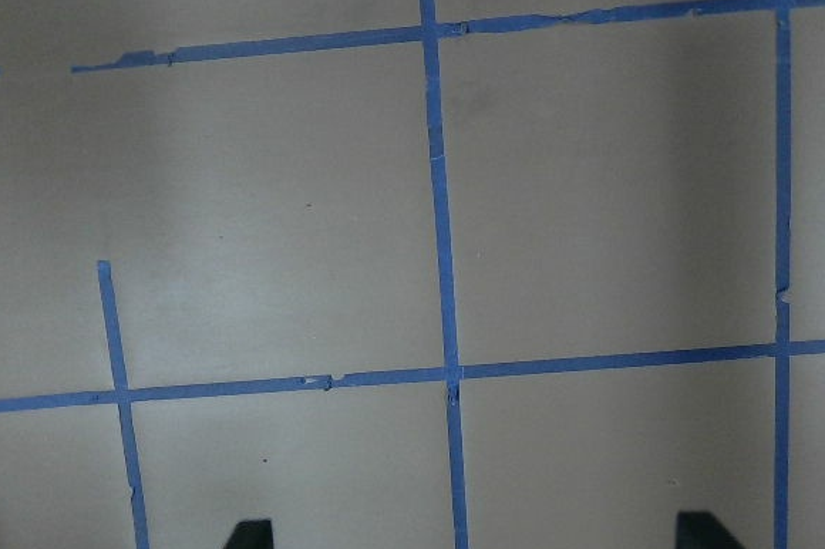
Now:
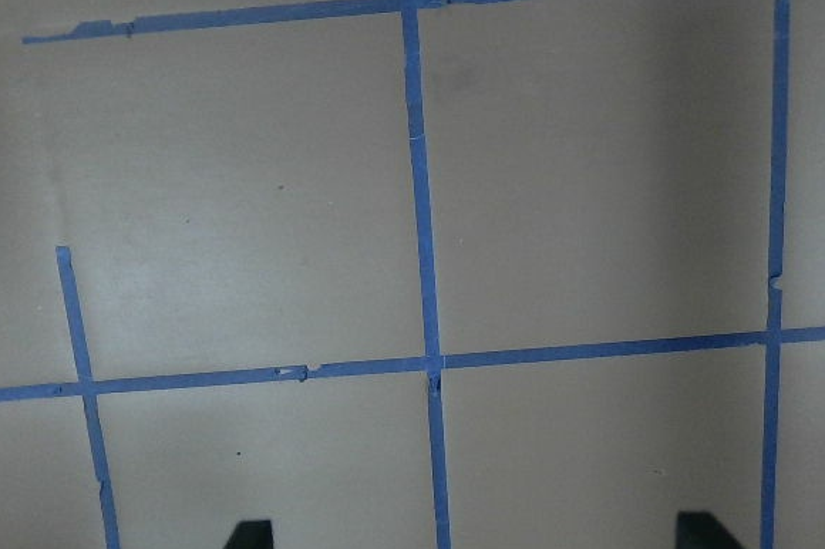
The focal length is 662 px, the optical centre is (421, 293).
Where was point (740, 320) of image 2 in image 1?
[749, 333]
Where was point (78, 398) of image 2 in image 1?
[114, 406]
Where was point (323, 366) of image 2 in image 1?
[347, 376]
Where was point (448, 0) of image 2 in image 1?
[467, 30]
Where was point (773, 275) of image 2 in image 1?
[780, 288]
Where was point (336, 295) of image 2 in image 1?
[359, 307]
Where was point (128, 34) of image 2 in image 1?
[169, 63]
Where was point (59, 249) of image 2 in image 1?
[100, 263]
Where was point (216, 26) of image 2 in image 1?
[251, 55]
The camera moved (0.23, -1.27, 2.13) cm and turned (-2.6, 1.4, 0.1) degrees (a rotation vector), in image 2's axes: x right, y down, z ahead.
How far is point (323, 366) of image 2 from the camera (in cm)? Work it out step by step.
Same point in image 1: (347, 376)
Lens distortion: small
Without the rotation = (347, 376) rotated by (2.6, -1.4, -0.1) degrees = (331, 346)
Parallax in y = 346 − 366 = -20 px
Pixels from centre = 346 − 293 = 53 px
Depth = (focal length × move down − pixels from centre × move ahead) ÷ parallax = (662 × (-1.27) − 53 × 2.13) ÷ (-20) = (-840.74 − 112.89) ÷ (-20) = -953.63 ÷ (-20) = 47.7 cm
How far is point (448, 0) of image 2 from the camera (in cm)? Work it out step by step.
Same point in image 1: (467, 30)
Lens distortion: small
Without the rotation = (467, 30) rotated by (2.6, -1.4, -0.1) degrees = (451, -5)
Parallax in y = -5 − 0 = -5 px, too small to triangulate
Estimated depth ≈ 42.0 cm
